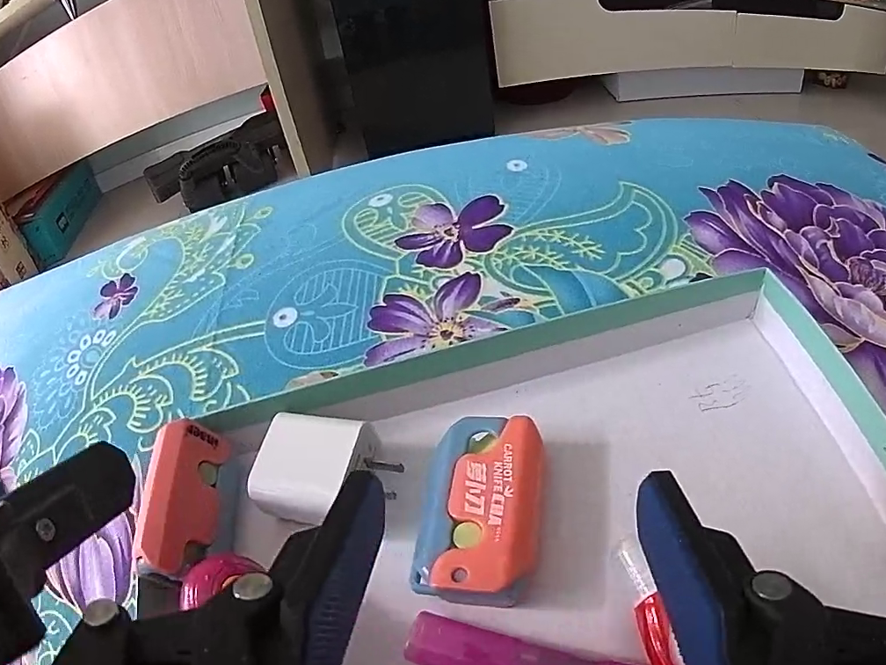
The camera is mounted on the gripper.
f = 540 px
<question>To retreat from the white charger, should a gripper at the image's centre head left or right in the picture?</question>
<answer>Right</answer>
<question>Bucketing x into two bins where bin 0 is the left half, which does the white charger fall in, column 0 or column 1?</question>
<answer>Column 0</answer>
